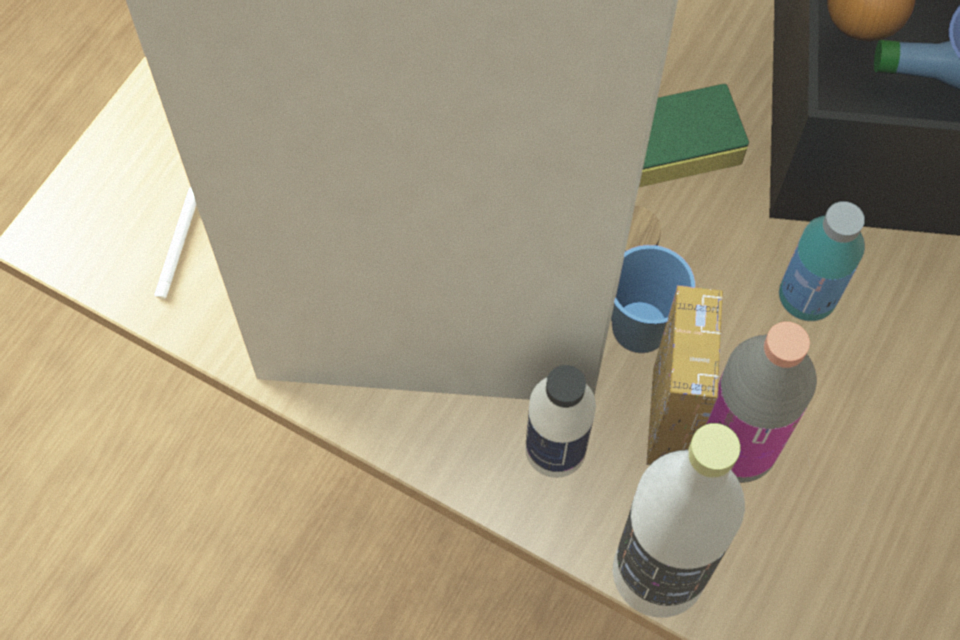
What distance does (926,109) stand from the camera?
1380 mm

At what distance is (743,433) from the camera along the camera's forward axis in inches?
44.54

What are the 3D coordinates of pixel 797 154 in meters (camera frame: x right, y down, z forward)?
(0.266, -0.139, 1.232)

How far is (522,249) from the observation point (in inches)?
39.63

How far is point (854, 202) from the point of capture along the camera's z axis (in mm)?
1293

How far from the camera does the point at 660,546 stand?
101.9cm

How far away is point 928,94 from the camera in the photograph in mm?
1387

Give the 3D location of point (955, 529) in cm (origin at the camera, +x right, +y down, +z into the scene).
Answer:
(39.2, 17.3, 121.3)

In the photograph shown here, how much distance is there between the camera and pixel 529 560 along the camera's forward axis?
1220 millimetres

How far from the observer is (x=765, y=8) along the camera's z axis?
143.0cm

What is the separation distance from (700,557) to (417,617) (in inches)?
32.39

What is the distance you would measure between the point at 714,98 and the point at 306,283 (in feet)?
1.519

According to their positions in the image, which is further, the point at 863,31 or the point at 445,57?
the point at 863,31

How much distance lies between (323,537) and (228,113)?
3.372 feet

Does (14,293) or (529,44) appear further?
(14,293)

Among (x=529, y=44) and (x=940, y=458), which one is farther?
(x=940, y=458)

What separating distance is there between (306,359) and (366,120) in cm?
38.3
